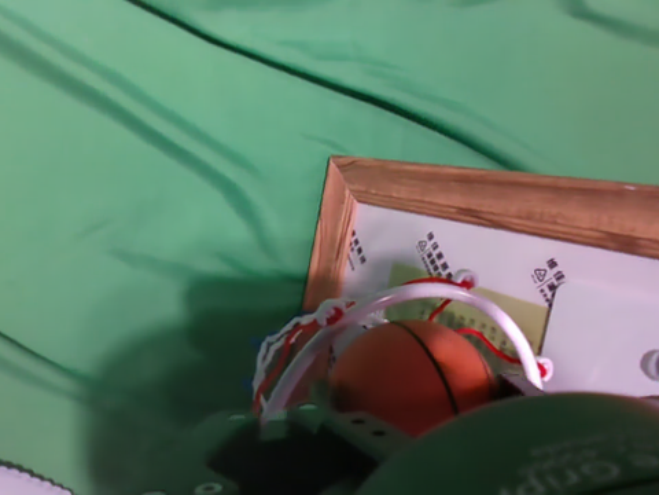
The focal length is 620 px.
[request] Compared with pixel column 654, row 321, is pixel column 159, row 414 farther from the camera? True or false?
[reply] True.
[request] Give the 3D distance separating pixel column 398, row 138 and pixel column 159, row 414. In cm, please. Roughly is fine. Tell me briefly.
[reply] approx 26cm
[request] Find the real distance, not the image one, between pixel column 654, row 321 and pixel column 107, row 123. In cm, please. Roughly is fine. Answer in a sentence.
[reply] I get 32cm.
[request] Tell me the distance from the viewpoint to pixel column 148, row 299. In cm, please. Roughly is fine. Answer in a sentence.
[reply] It's roughly 41cm from the lens.
